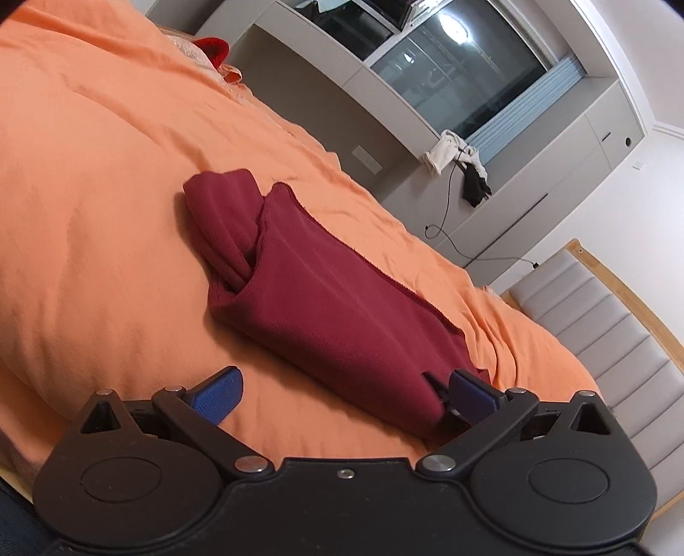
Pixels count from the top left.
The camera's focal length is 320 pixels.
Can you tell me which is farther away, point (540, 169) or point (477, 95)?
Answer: point (477, 95)
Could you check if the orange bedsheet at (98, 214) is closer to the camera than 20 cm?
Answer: yes
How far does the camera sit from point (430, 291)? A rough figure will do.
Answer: 63 cm
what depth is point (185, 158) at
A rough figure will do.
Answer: 24 cm
